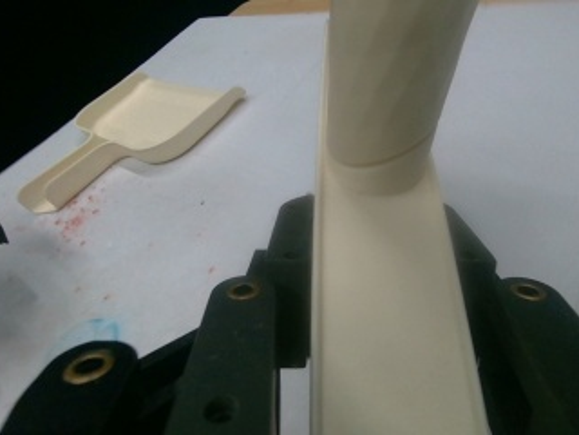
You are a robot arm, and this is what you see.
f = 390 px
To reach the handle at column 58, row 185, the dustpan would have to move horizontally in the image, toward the left.
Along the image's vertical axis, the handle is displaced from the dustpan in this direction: down.
